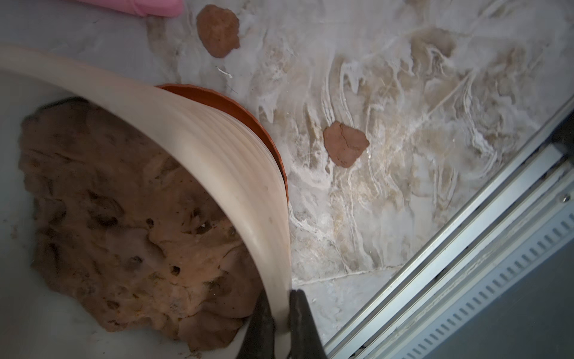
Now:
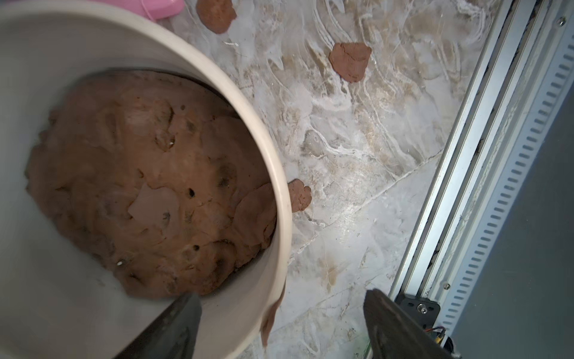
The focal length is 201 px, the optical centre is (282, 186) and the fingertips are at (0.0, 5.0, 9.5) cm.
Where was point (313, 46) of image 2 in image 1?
[311, 113]
